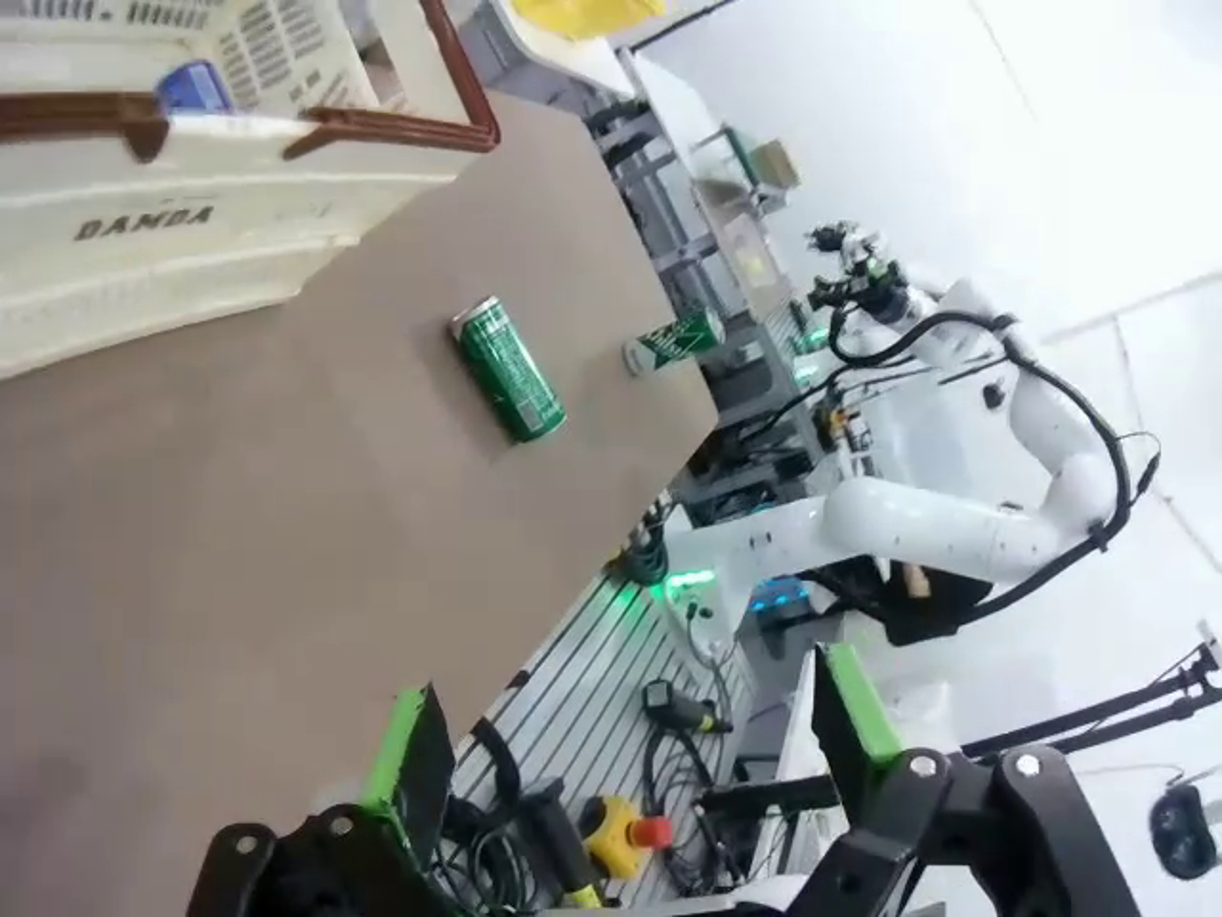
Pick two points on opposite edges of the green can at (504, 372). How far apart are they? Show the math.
Physical size ~ 5.7 cm
Edges: (480, 387), (531, 357)
Size in the image = sqrt((531 - 480)**2 + (387 - 357)**2) = 59 px
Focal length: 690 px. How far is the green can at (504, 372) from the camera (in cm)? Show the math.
Distance from the camera = focal length * physical size / size in the image = 690 * 5.7 / 59 = 66.7 cm
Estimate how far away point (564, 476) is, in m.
0.80
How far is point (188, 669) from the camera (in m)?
0.34
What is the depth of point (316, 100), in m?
0.39
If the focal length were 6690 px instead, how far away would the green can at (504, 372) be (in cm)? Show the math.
Distance from the camera = focal length * physical size / size in the image = 6690 * 5.7 / 59 = 646.3 cm
